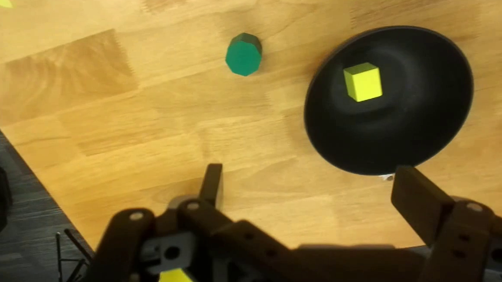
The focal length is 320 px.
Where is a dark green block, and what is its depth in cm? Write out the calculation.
Location: (243, 57)
Opposite edges: (226, 50), (261, 58)
Apparent span = sqrt((261 - 226)^2 + (58 - 50)^2) = 36 px
Physical span: about 3.9 cm
Depth = focal length * physical span / apparent span = 320 * 3.9 / 36 = 34.7 cm
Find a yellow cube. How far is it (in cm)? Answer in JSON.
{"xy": [363, 88], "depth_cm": 36.5}
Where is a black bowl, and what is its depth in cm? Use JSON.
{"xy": [428, 111], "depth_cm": 38.1}
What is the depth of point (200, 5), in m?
0.360
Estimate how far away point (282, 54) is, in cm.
38.1
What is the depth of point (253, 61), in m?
0.348
